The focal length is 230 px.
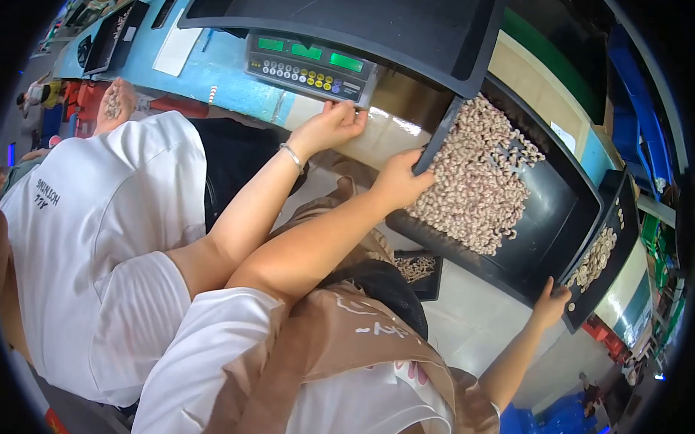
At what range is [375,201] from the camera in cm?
30.4

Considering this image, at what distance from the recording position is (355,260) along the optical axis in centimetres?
47.9

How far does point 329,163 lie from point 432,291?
0.93 m

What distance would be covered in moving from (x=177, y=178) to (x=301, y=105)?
26.9 centimetres

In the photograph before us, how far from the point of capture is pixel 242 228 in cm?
29.9

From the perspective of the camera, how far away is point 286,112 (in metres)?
0.41

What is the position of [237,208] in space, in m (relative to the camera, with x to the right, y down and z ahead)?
(-0.161, -0.014, 0.313)

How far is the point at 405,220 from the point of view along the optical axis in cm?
41.2

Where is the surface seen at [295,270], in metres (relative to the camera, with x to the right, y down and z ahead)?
(-0.061, 0.063, 0.264)

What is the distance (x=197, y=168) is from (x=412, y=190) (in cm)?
32.3

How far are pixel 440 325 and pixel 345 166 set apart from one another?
1186 mm

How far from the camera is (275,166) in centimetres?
32.4

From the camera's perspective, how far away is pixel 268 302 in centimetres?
19.9

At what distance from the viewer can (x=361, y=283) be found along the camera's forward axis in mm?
386

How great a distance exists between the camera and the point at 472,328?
51.78 inches

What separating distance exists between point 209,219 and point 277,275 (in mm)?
192

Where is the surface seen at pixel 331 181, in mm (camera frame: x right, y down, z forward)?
(-75, -169, 1090)
